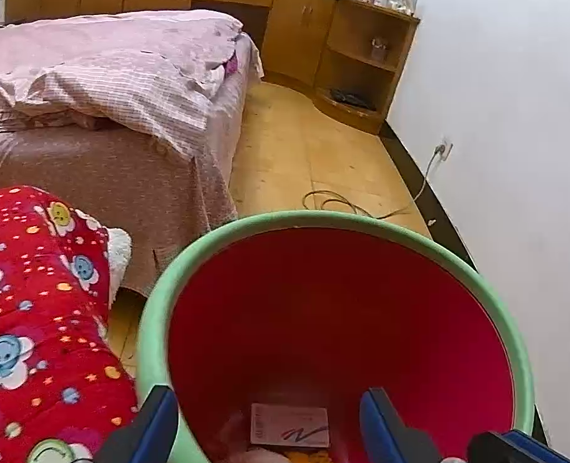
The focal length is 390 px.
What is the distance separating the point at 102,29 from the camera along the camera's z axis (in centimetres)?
131.8

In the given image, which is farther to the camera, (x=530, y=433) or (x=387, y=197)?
(x=387, y=197)

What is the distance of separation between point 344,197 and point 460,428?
1371 millimetres

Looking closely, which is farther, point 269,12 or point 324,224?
point 269,12

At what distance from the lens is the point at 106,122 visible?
62.7 cm

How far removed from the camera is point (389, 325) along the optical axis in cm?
32.5

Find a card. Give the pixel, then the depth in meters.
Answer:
(289,425), 0.376 meters

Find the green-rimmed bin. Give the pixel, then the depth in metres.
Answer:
(215, 251), 0.234 metres

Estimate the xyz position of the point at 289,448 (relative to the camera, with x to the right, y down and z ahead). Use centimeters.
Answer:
(0.6, 22.7, 35.8)

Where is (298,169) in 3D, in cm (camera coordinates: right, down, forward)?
(6.0, -27.5, 169.4)

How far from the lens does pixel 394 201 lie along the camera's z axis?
5.440 ft

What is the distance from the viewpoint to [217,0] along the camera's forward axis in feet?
8.09

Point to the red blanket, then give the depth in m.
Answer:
(27,319), 0.180 m

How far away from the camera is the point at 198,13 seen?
1.68m

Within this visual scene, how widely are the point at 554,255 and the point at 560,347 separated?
0.24m

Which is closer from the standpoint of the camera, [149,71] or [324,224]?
[324,224]

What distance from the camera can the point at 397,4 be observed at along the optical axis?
76.70 inches

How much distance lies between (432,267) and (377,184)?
1528 millimetres

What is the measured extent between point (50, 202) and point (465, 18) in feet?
5.69

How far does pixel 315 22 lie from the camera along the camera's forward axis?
2429 millimetres
